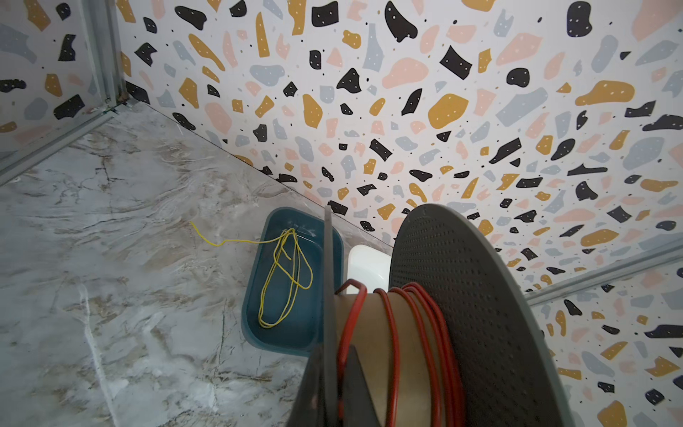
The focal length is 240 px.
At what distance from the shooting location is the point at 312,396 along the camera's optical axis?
6.9 cm

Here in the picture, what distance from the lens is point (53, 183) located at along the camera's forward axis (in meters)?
0.357

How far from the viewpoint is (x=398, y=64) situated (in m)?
0.397

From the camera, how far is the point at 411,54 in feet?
1.259

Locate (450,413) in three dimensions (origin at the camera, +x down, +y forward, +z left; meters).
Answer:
(0.079, 0.108, -0.051)

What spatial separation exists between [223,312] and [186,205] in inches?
7.80

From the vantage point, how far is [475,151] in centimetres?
48.0

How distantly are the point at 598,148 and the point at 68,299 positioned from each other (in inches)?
33.94

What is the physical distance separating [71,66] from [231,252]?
402 millimetres

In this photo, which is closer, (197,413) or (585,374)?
(197,413)

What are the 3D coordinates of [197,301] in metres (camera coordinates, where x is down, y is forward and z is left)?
(0.111, 0.374, 0.217)

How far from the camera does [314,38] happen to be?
389mm

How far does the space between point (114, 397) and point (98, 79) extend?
51.9cm

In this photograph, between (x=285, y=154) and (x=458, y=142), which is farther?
(x=285, y=154)

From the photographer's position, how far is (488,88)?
0.401m

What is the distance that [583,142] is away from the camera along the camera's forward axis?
0.437m

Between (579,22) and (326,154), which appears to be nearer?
(579,22)
